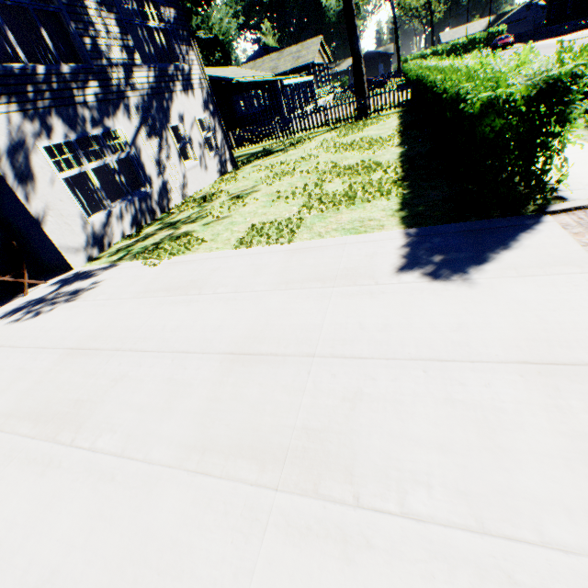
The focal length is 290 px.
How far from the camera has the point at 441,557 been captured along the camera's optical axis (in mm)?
1604

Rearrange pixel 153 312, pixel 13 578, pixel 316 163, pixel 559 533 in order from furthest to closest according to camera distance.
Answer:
pixel 316 163 → pixel 153 312 → pixel 13 578 → pixel 559 533

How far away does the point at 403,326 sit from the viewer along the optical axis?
3.07 m

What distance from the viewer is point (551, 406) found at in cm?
208

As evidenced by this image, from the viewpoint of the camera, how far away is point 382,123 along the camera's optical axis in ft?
48.8

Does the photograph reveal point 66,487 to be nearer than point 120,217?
Yes

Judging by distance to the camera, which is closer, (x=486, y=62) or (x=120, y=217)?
(x=486, y=62)

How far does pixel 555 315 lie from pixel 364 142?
36.7ft

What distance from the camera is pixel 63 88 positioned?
764 cm

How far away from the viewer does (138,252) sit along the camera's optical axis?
761cm

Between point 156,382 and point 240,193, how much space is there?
8.17 meters

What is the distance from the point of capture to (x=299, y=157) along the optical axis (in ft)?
41.8

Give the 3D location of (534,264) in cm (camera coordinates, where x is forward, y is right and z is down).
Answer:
(335, 274, -34)

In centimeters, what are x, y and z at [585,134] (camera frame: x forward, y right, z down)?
(605, 600, -328)

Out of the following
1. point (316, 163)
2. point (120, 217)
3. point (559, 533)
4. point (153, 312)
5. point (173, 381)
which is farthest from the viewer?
point (316, 163)

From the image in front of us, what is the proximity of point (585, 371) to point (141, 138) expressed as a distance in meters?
12.1

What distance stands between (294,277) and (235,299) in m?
0.94

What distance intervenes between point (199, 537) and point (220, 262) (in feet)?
14.4

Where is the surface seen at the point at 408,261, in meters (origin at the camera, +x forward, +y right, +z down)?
(4.05, 1.57, -0.45)

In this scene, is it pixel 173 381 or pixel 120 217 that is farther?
pixel 120 217

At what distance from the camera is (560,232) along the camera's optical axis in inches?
146

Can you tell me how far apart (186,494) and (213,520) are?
33 centimetres

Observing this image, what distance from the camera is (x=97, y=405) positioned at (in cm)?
327
